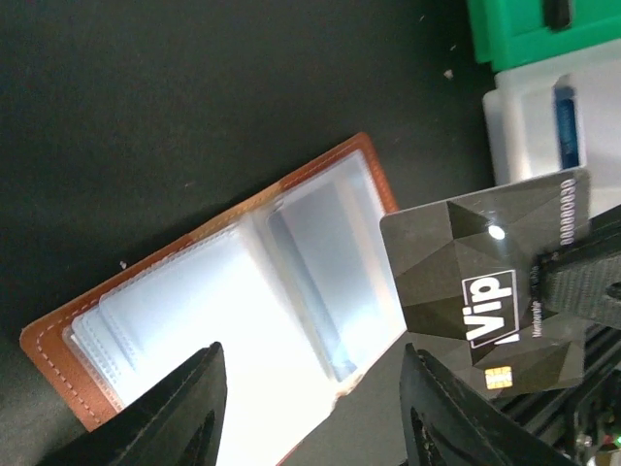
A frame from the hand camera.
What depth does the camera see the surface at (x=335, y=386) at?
17.0 centimetres.
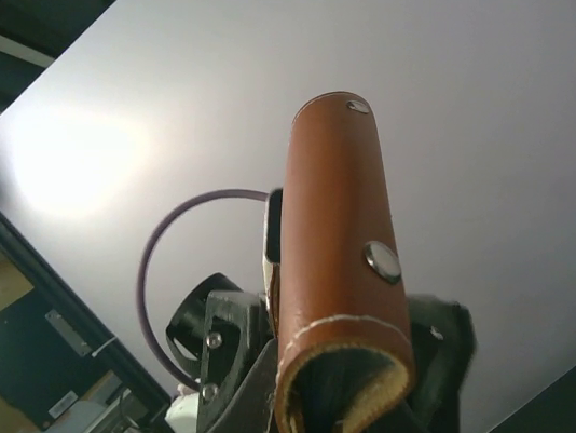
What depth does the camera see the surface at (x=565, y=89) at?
67.6 centimetres.
